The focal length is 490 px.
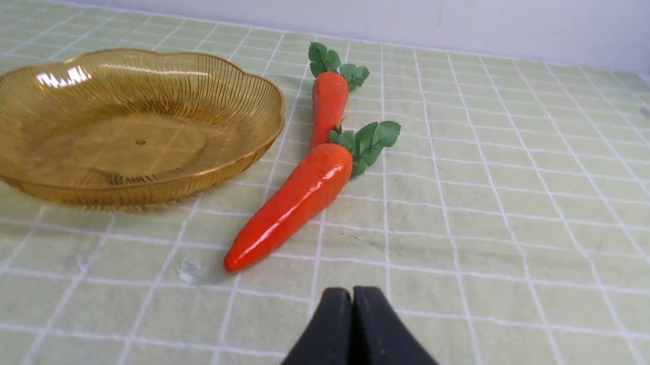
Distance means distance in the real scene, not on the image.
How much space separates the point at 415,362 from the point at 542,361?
9.59 inches

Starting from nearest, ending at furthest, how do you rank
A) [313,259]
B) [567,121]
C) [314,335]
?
[314,335]
[313,259]
[567,121]

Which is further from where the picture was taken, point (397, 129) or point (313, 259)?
point (397, 129)

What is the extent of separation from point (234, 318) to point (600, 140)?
0.444m

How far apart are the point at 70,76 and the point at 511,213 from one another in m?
0.422

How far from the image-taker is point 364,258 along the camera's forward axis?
0.345 meters

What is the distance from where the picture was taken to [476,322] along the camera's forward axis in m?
0.303

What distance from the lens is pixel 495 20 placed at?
0.729m

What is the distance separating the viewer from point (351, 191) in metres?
0.415

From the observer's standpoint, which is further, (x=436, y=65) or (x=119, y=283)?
(x=436, y=65)

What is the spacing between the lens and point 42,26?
2.214ft

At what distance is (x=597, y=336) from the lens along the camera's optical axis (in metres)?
0.302

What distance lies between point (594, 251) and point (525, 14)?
46.4cm

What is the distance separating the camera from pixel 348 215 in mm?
386

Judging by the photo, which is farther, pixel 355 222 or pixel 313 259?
pixel 355 222

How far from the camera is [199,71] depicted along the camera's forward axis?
50.0cm

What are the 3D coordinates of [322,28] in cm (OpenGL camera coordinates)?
(-0.4, 23.5, -76.2)

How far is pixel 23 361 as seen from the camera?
0.264 m

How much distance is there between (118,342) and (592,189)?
40.6 centimetres

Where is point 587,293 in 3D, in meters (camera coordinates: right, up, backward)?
(0.179, -0.076, -0.333)

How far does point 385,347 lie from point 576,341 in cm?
26.5

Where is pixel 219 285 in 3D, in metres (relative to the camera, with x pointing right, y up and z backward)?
(-0.067, -0.066, -0.316)

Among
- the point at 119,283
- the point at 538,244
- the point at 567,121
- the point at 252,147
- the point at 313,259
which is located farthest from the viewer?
the point at 567,121
